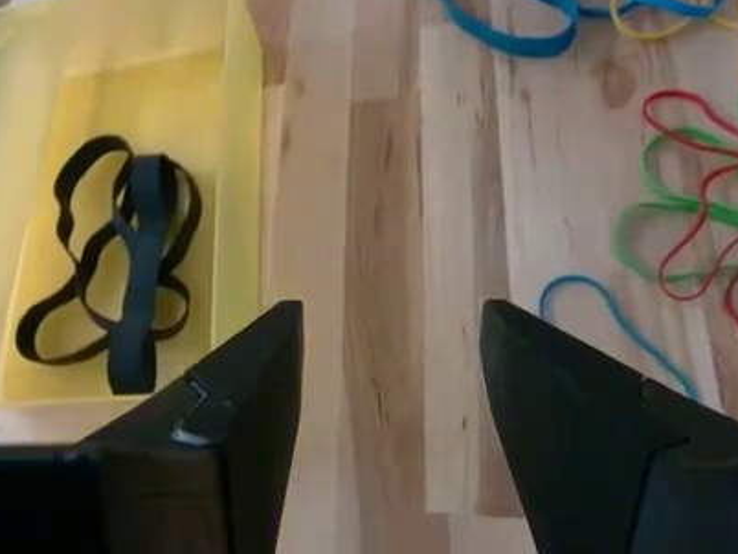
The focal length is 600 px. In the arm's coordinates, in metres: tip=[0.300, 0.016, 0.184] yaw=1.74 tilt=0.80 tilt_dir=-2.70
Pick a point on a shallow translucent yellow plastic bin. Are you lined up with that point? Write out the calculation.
Shallow translucent yellow plastic bin: at (127, 59)
Where the gripper would land if lowered vertically: (481, 428)
Gap right in the image: about -0.225 m
Gap up in the image: about 0.255 m
Image right, in the arm's axes = (cos(yaw), sin(yaw)) = (cos(1.74), sin(1.74)) = (-0.168, 0.986)
Image up, in the arm's axes = (-sin(yaw), cos(yaw)) = (-0.986, -0.168)
Move = gap right * image right + gap up * image up = -0.225 * (-0.168, 0.986) + 0.255 * (-0.986, -0.168) = (-0.214, -0.265) m
Target = tip + move = (0.300, 0.016) + (-0.214, -0.265) = (0.086, -0.249) m
Distance to move = sqrt((-0.214)^2 + (-0.265)^2) = 0.341 m
Lined up (within 0.02 m)? 0.341 >= 0.02, so no
